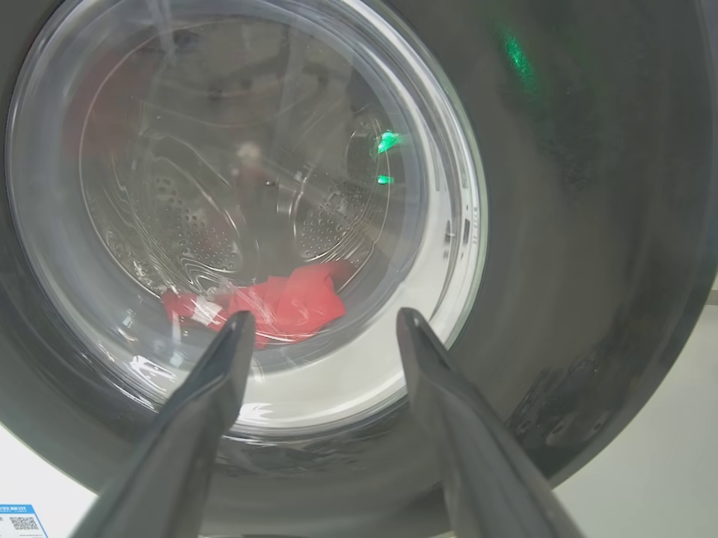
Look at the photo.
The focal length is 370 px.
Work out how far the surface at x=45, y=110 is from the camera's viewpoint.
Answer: It's about 8.6 in away.
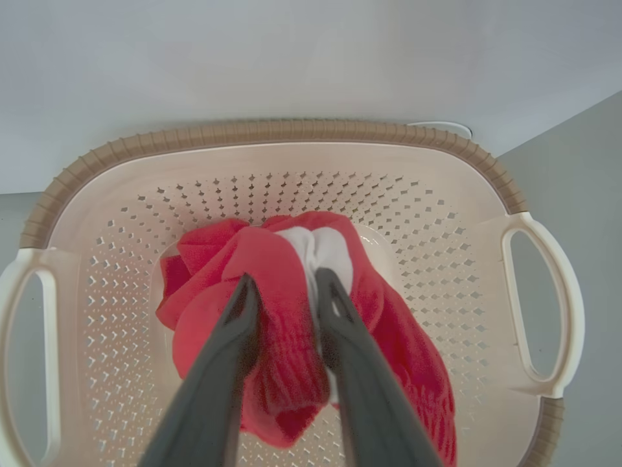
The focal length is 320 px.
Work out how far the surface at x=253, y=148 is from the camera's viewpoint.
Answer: It's about 6.8 in away.
